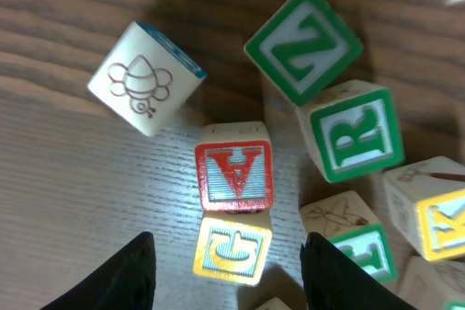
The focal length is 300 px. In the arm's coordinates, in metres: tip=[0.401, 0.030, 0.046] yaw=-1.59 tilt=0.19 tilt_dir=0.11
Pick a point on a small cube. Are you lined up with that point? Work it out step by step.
Small cube: pixel (235, 235)
Where the gripper would land: (225, 211)
Gap right in the picture ≈ 0.004 m
Gap up in the picture ≈ -0.010 m
Picture right, in the arm's axes = (cos(yaw), sin(yaw)) = (cos(-1.59), sin(-1.59)) = (-0.019, -1.000)
Picture up, in the arm's axes = (-sin(yaw), cos(yaw)) = (1.000, -0.019)
Move = gap right × picture right + gap up × picture up = 0.004 × (-0.019, -1.000) + (-0.010) × (1.000, -0.019) = (-0.010, -0.004) m
Target = tip + move = (0.401, 0.030) + (-0.010, -0.004) = (0.391, 0.026) m
Length of the move = √((-0.010)² + (-0.004)²) = 0.011 m
Lined up (within 0.02 m)? 0.011 < 0.02, so yes
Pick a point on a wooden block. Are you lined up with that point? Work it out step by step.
Wooden block: pixel (443, 200)
Where the gripper would land: (225, 211)
Gap right in the picture ≈ 0.084 m
Gap up in the picture ≈ 0.009 m
Picture right, in the arm's axes = (cos(yaw), sin(yaw)) = (cos(-1.59), sin(-1.59)) = (-0.019, -1.000)
Picture up, in the arm's axes = (-sin(yaw), cos(yaw)) = (1.000, -0.019)
Move = gap right × picture right + gap up × picture up = 0.084 × (-0.019, -1.000) + 0.009 × (1.000, -0.019) = (0.007, -0.084) m
Target = tip + move = (0.401, 0.030) + (0.007, -0.084) = (0.408, -0.054) m
Length of the move = √(0.007² + (-0.084)²) = 0.084 m
Lined up (within 0.02 m)? 0.084 ≥ 0.02, so no
